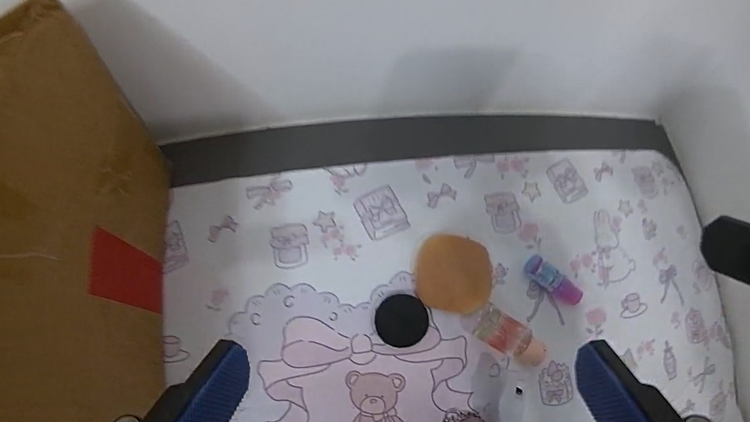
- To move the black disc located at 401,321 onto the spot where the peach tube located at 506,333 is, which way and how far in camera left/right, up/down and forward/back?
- Right 3.1 inches; down 0.4 inches; back 0.1 inches.
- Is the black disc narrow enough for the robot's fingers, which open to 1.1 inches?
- No.
